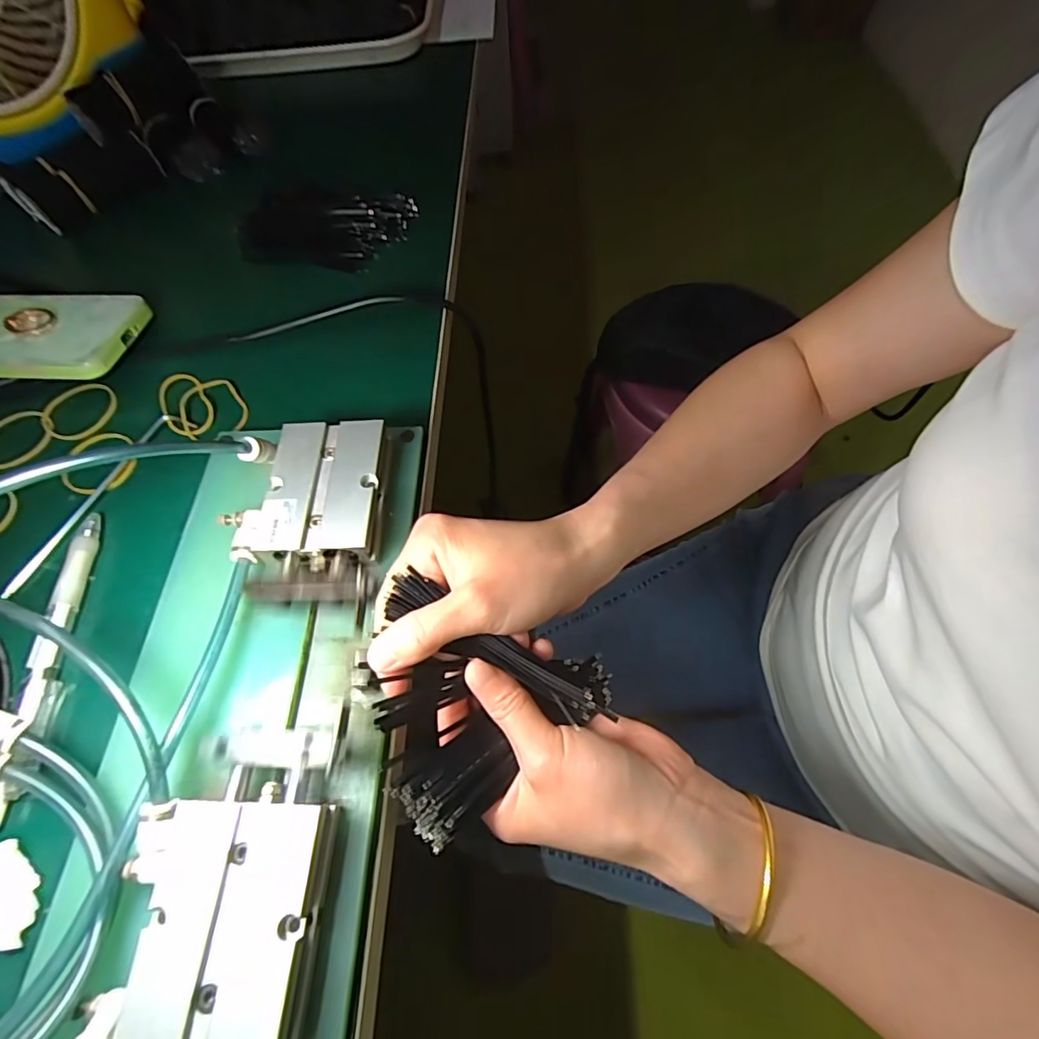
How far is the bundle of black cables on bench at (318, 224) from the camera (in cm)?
39.2
